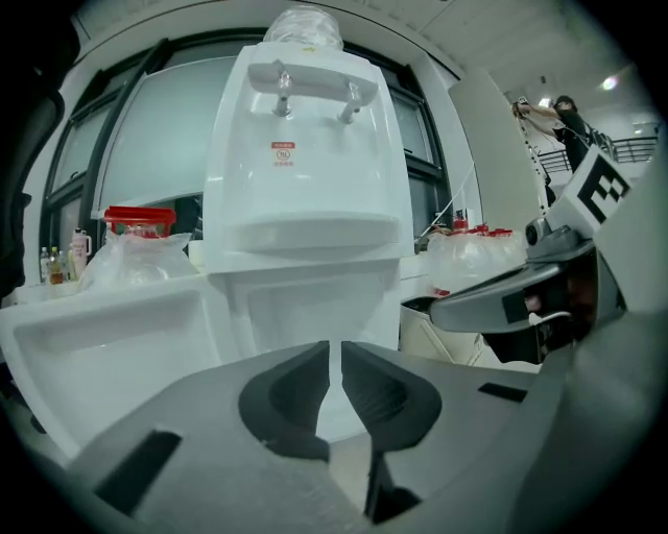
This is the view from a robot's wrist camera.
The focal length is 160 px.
Find the depth of the spot at (442, 250). Report lengths in cm. 56.2 cm.
For this image, determine the depth of the spot at (481, 269). Report lengths in cm. 43.5 cm.
Judging from the image, how far is the spot at (337, 224) from the spot at (209, 141) in cm? 20.2 cm.
distance camera the spot at (437, 155)
Report lengths in cm. 105.2 cm.
